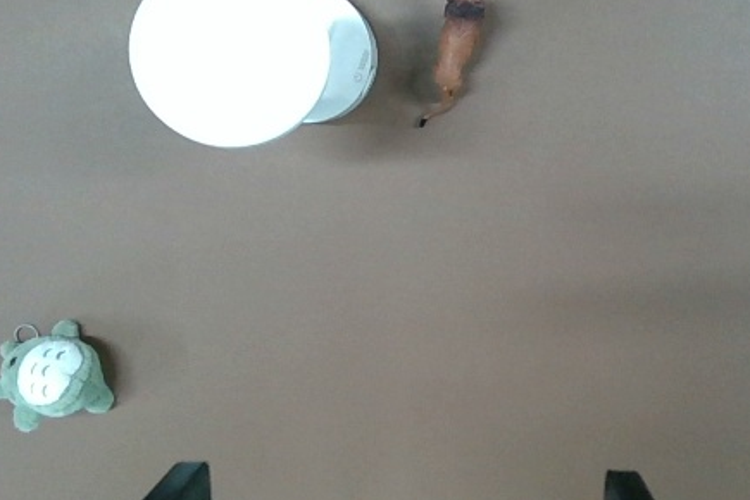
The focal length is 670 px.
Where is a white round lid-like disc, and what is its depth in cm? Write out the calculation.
Pixel: (228, 37)
Edges: (130, 50), (328, 50)
Apparent size = 328 - 130 = 198 px
True size ≈ 11.4 cm
Distance = focal length * true size / apparent size = 670 * 11.4 / 198 = 38.6 cm
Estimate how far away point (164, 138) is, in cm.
62.2
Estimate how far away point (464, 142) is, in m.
0.617
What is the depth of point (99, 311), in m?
0.658
